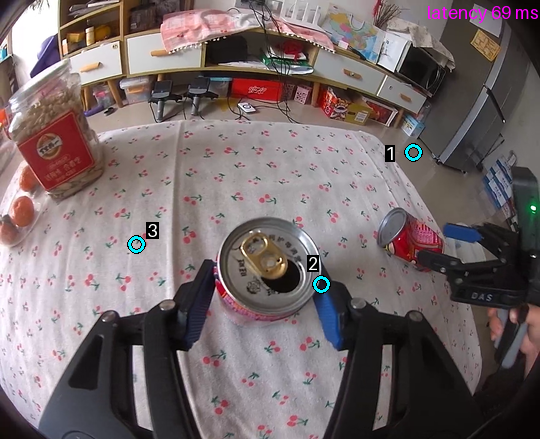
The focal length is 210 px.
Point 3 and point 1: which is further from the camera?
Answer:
Point 1.
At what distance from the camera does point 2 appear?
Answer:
Approx. 3.6in.
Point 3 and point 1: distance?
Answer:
Approx. 61.4in.
